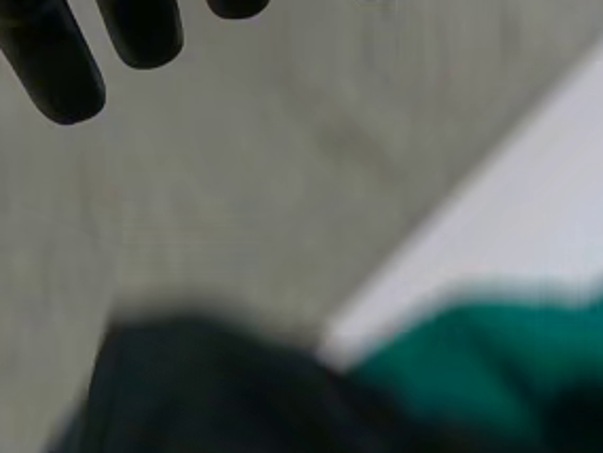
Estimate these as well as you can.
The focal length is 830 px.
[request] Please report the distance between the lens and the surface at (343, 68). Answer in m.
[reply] Approx. 0.717 metres.
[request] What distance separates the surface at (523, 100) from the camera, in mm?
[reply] Approx. 767 millimetres.
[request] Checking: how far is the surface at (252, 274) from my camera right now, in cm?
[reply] Approx. 71.1 centimetres.
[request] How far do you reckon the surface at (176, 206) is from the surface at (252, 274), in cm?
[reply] Approx. 8.4 centimetres.
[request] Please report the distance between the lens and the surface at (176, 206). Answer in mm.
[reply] Approx. 688 millimetres.
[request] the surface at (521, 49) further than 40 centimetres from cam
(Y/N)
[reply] Y.
